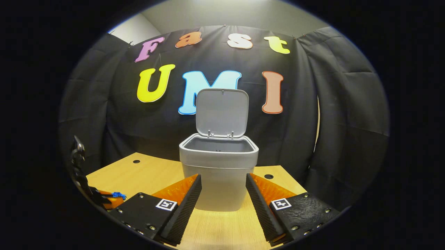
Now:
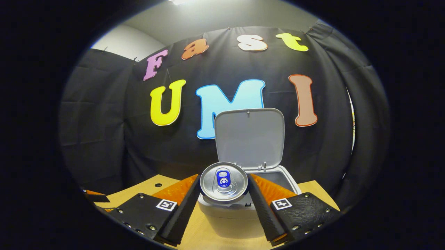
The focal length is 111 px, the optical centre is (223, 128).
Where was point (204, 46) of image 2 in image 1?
[197, 38]
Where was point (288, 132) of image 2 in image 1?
[253, 115]
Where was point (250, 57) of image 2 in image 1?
[235, 53]
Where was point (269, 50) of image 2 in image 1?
[253, 49]
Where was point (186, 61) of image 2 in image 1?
[179, 49]
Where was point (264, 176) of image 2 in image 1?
[232, 143]
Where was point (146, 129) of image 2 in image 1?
[129, 106]
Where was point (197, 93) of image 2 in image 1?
[184, 76]
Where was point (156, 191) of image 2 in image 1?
[134, 166]
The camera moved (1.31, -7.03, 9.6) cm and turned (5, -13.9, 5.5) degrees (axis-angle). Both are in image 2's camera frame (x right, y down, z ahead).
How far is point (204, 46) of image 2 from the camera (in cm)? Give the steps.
In image 1: (197, 38)
Lens distortion: too large to triangulate
Estimated depth ≈ 54.3 cm
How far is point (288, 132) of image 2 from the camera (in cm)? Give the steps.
In image 1: (253, 115)
Lens distortion: too large to triangulate
Estimated depth ≈ 45.2 cm
